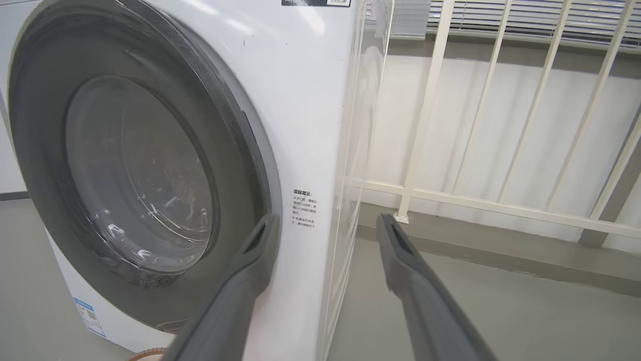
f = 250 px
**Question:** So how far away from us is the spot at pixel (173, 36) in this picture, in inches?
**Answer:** 9.3 in

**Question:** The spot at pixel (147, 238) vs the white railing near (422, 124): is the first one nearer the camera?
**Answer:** Yes

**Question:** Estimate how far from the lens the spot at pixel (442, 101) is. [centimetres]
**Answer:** 107.0 cm

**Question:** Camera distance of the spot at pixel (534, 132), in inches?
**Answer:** 40.1 in

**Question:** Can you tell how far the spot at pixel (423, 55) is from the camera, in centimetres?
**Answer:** 101.2 cm

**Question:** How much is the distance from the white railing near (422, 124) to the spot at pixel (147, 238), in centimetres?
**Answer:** 103.0 cm

